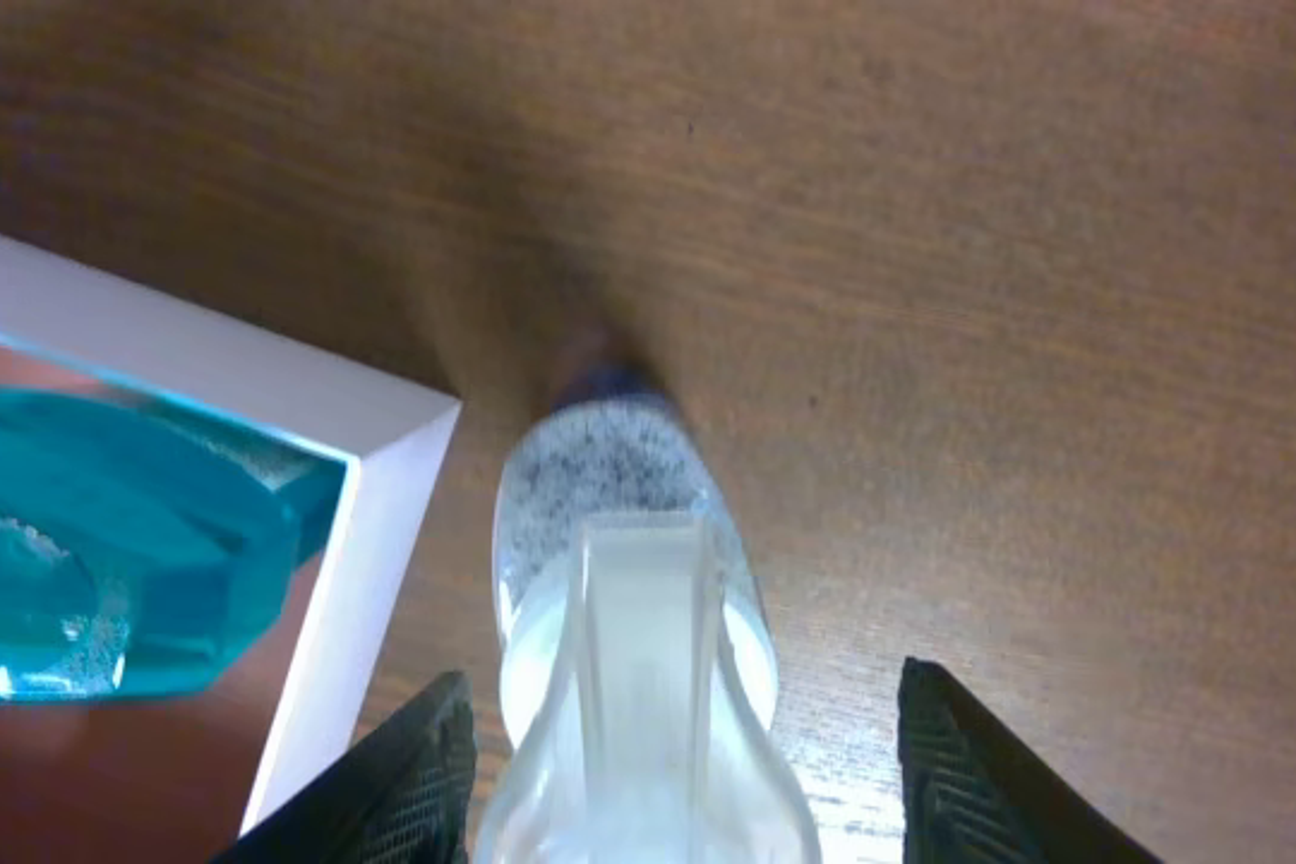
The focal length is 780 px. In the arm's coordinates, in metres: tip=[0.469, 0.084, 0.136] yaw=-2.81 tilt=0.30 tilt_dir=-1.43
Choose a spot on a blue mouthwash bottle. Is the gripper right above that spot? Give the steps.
Blue mouthwash bottle: at (106, 524)
Where the gripper would land: (631, 483)
Gap right in the picture ~ -0.073 m
Gap up in the picture ~ 0.020 m (as if seen from straight overhead; perspective puts the point's pixel below the landing spot)
Picture right, in the arm's axes = (cos(yaw), sin(yaw)) = (cos(-2.81), sin(-2.81)) = (-0.946, -0.326)
Picture up, in the arm's axes = (-sin(yaw), cos(yaw)) = (0.326, -0.946)
Move = gap right * picture right + gap up * picture up = -0.073 * (-0.946, -0.326) + 0.020 * (0.326, -0.946) = (0.076, 0.005) m
New position = tip + move = (0.469, 0.084) + (0.076, 0.005) = (0.545, 0.089) m
Distance to move = sqrt(0.076**2 + 0.005**2) = 0.076 m
Lined up (within 0.02 m)? 0.076 >= 0.02, so no
